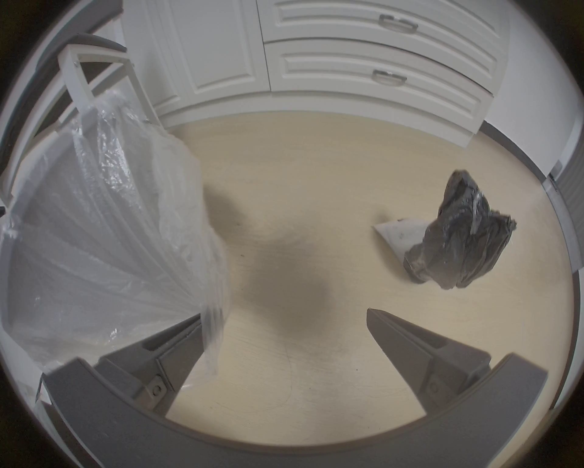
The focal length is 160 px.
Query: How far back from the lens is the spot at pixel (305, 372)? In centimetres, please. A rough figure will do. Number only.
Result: 16
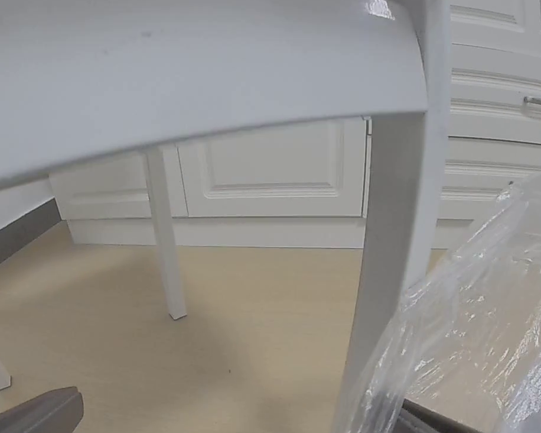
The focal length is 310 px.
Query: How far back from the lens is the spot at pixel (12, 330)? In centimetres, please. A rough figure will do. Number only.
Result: 44
